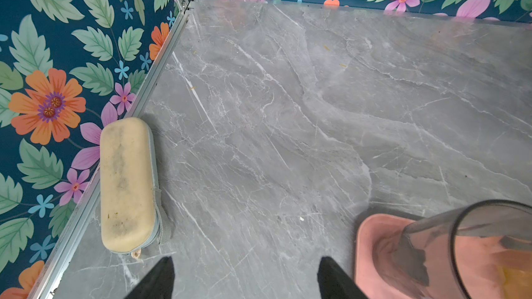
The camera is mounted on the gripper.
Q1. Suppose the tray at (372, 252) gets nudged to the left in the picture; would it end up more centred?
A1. yes

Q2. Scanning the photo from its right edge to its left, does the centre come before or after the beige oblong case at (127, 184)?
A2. before

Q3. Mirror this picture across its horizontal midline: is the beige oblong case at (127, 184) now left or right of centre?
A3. left

